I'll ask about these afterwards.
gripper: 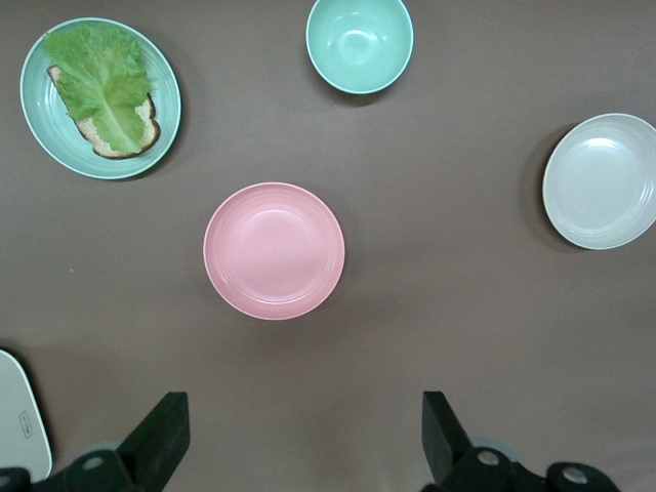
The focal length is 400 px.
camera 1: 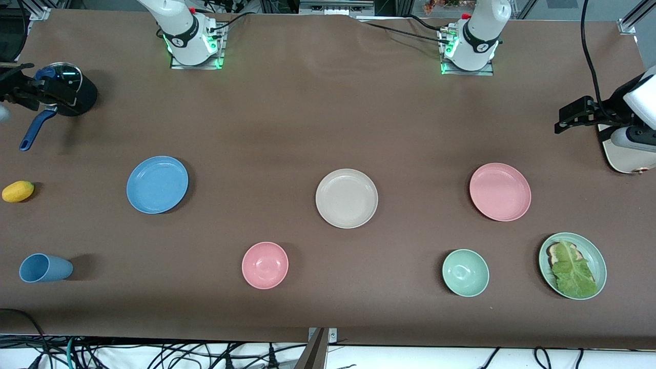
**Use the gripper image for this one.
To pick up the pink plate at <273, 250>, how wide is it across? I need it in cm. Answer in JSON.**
{"value_cm": 20}

